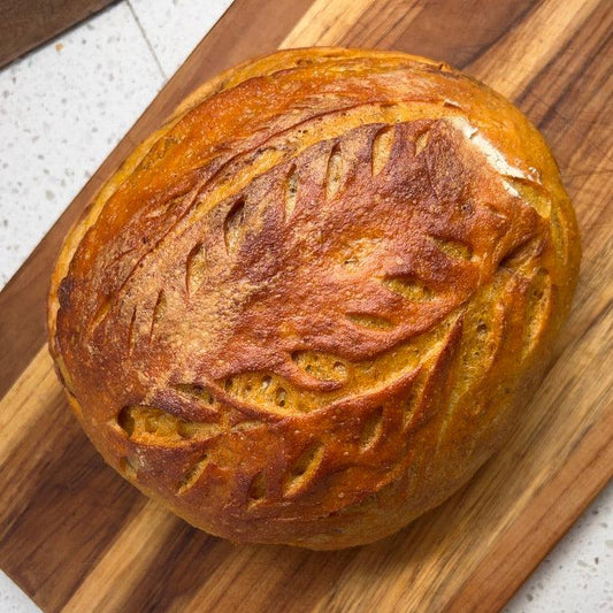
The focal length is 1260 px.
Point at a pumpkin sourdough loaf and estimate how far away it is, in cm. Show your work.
Pixel: (315, 297)
Opposite edges: (104, 453), (536, 131)
Span in pixels = √((536 − 104)² + (453 − 131)²) = 539 px
Actual span ≈ 23.5 cm
Depth = focal length × actual span / span in pixels = 1260 × 23.5 / 539 = 54.9 cm
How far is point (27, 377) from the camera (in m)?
0.67
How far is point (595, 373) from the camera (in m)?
0.63
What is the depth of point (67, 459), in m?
0.67
